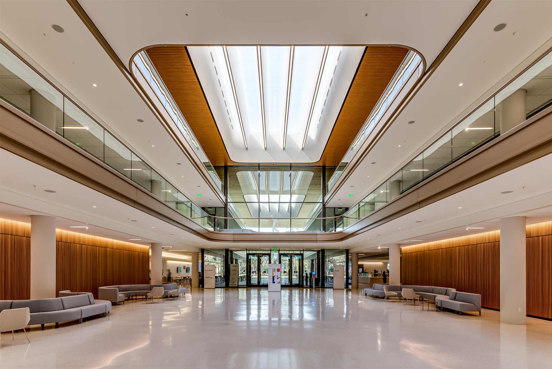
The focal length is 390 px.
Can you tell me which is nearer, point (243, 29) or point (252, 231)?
point (243, 29)

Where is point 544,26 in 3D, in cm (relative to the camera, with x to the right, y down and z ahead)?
(501, -295, 730)

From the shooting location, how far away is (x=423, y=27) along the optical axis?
677cm

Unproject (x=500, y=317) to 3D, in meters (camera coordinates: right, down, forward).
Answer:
(7.39, 4.36, 12.88)

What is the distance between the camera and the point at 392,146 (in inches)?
573

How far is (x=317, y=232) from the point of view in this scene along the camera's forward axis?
25.5 metres

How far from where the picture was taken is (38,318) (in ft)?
35.3

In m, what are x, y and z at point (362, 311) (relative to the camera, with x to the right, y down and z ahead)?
(3.34, 4.89, 15.01)

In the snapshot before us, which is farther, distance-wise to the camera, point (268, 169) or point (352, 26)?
point (268, 169)

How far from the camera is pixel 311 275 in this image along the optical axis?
100 feet

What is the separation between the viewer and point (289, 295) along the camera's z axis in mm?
22172

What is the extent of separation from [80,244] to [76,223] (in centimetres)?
461

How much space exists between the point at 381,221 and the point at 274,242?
1079 cm

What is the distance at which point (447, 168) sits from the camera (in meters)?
10.2

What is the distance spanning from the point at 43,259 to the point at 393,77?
1281 centimetres

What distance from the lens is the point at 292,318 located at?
12.7 metres

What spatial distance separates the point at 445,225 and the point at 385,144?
4376mm

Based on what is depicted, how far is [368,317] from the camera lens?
43.6 feet

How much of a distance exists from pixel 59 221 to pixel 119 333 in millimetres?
6726

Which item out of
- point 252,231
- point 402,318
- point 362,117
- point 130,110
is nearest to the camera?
point 130,110

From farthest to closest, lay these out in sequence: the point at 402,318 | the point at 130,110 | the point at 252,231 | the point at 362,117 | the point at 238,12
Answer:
the point at 252,231 > the point at 362,117 > the point at 402,318 > the point at 130,110 > the point at 238,12

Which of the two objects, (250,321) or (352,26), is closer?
(352,26)

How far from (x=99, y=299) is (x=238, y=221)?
9.63 metres
